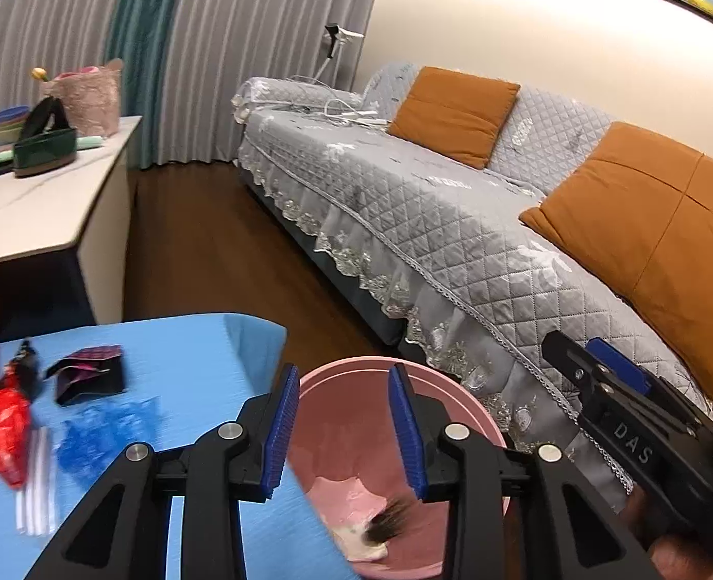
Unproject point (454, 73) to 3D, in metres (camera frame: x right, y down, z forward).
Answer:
(0.422, -0.913, 1.073)

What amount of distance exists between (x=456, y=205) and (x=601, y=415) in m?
0.472

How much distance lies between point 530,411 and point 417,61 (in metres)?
1.811

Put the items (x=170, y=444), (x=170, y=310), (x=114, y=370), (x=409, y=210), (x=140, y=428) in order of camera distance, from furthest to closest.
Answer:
1. (x=170, y=310)
2. (x=409, y=210)
3. (x=114, y=370)
4. (x=170, y=444)
5. (x=140, y=428)

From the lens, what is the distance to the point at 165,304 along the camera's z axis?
28.84 inches

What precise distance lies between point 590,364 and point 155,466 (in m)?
0.185

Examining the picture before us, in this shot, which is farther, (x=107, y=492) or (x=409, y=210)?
(x=409, y=210)

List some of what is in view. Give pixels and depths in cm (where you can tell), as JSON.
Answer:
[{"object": "blue-covered table", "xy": [201, 358], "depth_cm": 26.1}, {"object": "dark torn wrapper", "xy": [87, 374], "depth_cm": 18.0}, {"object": "crinkled blue plastic film", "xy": [103, 430]}, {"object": "crumpled red plastic bag", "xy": [5, 420]}]

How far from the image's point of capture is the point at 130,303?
69.1 centimetres

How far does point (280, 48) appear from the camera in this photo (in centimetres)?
161.3

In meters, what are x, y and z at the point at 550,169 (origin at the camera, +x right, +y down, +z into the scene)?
(0.685, -0.421, 0.904)

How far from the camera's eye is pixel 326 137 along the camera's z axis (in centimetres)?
86.2

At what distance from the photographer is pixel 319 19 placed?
5.171 ft

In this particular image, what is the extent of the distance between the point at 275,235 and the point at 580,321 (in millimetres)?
1055

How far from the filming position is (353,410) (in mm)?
389

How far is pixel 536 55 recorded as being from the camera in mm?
895

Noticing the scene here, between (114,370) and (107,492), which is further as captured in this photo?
(114,370)

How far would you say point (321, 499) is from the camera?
37.3 cm
